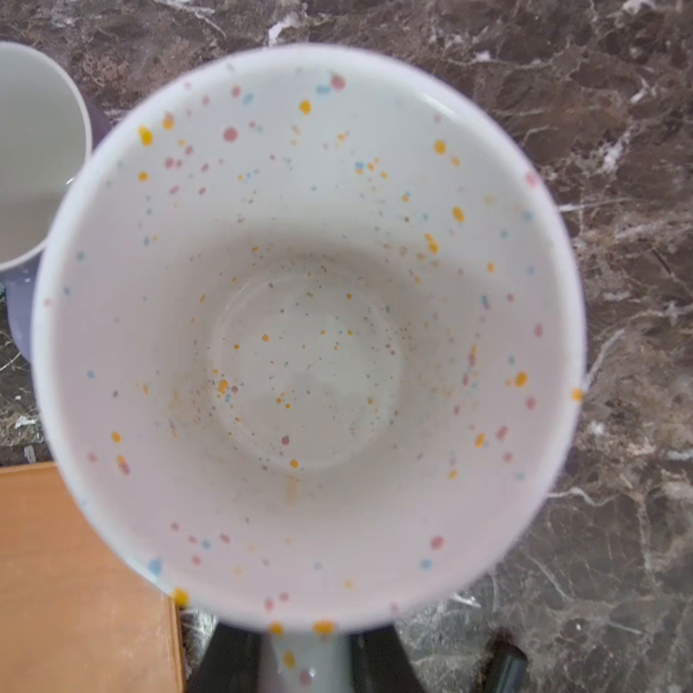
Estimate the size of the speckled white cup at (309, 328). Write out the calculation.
True size: about 8.8 cm
Opposite edges: (290, 630), (327, 46)
Size in pixels = sqrt((327 - 290)^2 + (630 - 46)^2) = 585 px
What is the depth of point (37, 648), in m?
0.232
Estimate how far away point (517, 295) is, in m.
0.073
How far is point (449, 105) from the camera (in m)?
0.066
